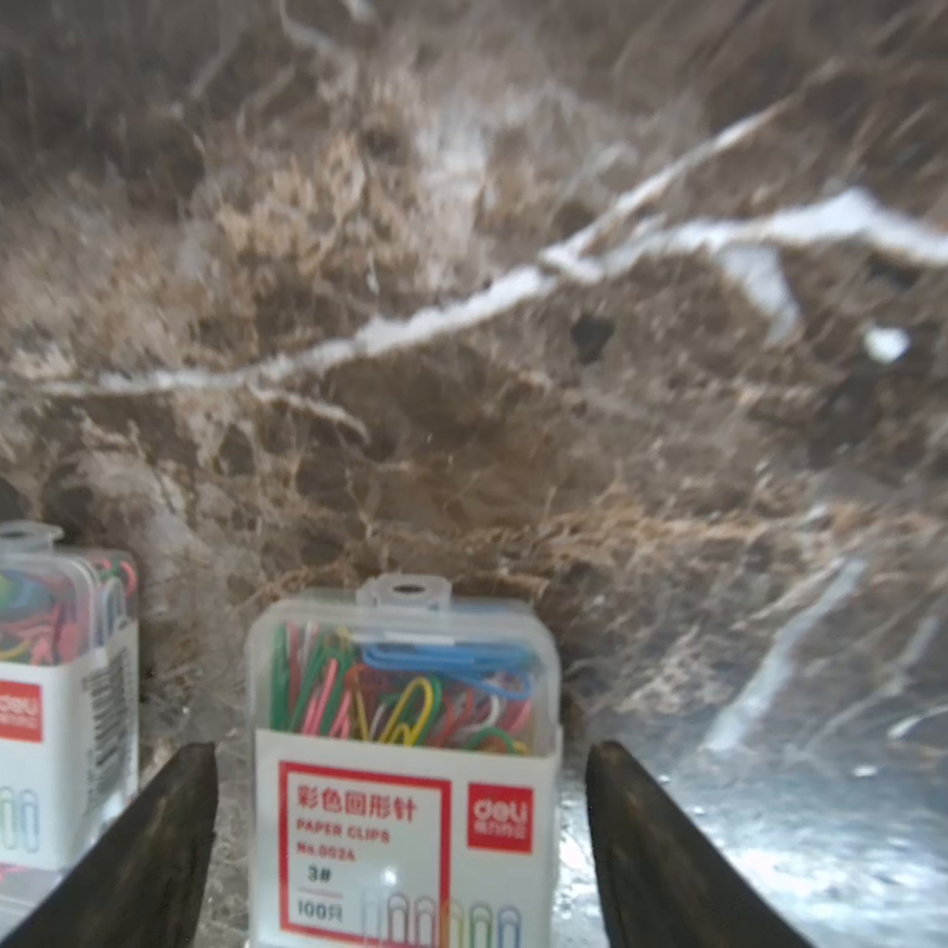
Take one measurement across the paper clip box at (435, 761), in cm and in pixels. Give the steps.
Actual size ≈ 4.9 cm
Edge pixels: (254, 761), (558, 761)
Apparent size = 558 − 254 = 304 px
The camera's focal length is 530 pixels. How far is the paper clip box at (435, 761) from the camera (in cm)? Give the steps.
Depth = focal length × actual size / apparent size = 530 × 4.9 / 304 = 8.5 cm
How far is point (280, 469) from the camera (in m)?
0.110
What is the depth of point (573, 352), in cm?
10.0
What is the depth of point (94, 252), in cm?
11.3
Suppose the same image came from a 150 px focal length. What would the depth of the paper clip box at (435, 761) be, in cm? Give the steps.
Depth = focal length × actual size / apparent size = 150 × 4.9 / 304 = 2.4 cm
